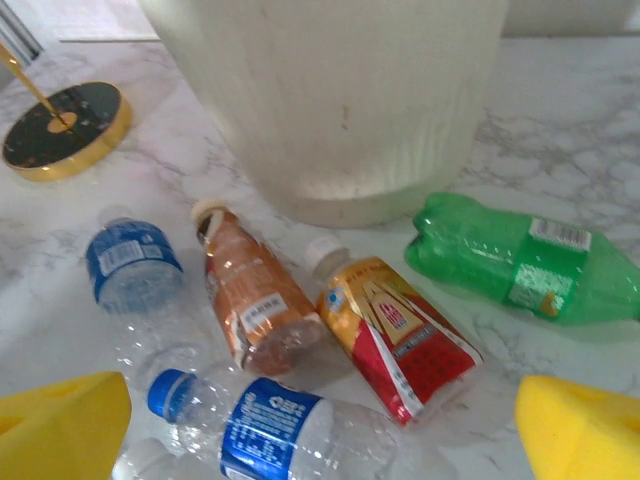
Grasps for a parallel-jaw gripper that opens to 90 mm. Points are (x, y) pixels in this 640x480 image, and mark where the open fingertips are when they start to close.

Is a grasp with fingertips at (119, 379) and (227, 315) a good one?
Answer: No

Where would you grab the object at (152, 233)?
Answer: [[93, 305], [190, 253]]

